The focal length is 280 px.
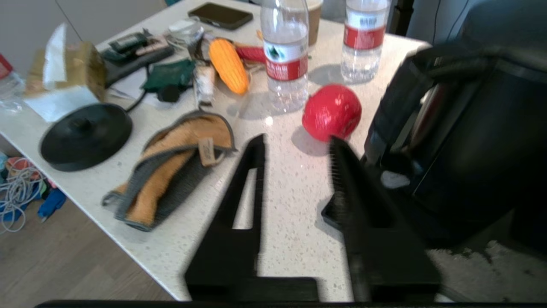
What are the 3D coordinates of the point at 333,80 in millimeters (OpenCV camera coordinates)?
(108, -140, 494)

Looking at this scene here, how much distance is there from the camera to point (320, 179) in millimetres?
361

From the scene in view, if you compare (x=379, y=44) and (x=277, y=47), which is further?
(x=379, y=44)

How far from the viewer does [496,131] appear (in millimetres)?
218

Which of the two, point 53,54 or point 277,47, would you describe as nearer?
point 277,47

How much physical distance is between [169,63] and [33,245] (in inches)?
50.23

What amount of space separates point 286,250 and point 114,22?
1.880 meters

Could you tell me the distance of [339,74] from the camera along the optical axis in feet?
1.654

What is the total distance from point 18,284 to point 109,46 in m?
1.166

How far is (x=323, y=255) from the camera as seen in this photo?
29.9 cm

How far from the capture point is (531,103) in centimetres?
19.3

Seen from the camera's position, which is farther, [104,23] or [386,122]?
[104,23]

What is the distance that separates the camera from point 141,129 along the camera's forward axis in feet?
1.484

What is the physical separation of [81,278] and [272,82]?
122.6 centimetres

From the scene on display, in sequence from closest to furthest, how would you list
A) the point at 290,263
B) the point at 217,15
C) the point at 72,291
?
the point at 290,263 < the point at 217,15 < the point at 72,291

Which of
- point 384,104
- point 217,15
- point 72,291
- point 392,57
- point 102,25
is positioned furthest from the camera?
point 102,25

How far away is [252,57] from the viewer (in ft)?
1.676

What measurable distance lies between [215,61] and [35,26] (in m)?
1.460

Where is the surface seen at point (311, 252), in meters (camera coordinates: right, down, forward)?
(0.041, 0.103, 0.302)

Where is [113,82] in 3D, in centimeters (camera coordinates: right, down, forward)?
(-31.4, -14.9, 53.6)

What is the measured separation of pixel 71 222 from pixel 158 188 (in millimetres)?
1281

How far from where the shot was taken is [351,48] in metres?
0.442

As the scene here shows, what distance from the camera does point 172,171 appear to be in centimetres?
34.4
